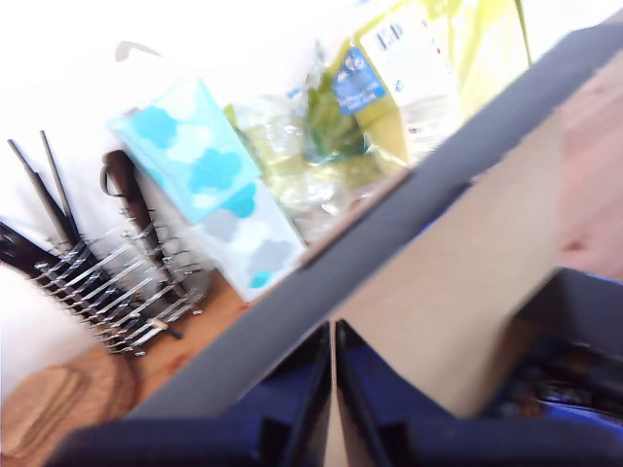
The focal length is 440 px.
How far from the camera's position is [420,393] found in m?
0.087

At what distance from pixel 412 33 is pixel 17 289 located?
0.534 metres

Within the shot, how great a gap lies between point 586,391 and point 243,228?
1.200ft

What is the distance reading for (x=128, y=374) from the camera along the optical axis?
1.694ft

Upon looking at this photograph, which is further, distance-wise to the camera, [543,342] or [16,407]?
[16,407]

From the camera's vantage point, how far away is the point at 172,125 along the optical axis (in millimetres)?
437

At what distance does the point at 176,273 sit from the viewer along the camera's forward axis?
0.568 metres

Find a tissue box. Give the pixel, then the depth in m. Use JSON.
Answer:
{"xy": [215, 186], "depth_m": 0.473}

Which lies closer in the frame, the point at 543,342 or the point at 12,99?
the point at 543,342

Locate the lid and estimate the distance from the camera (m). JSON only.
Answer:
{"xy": [462, 263], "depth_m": 0.187}

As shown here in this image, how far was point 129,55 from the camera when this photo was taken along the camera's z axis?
483mm

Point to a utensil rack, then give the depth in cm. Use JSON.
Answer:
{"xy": [118, 293], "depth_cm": 55.4}

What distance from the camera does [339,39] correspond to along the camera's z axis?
47.6 centimetres

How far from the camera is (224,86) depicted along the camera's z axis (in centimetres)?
52.6

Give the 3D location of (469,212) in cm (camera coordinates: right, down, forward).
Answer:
(6.1, -1.1, 17.8)

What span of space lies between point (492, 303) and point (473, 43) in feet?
1.241

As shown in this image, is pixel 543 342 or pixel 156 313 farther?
pixel 156 313

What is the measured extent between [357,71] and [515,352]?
13.14 inches

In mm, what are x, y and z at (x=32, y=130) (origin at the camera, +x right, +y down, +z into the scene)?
(-305, -116, 472)

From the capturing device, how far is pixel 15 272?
1.691ft
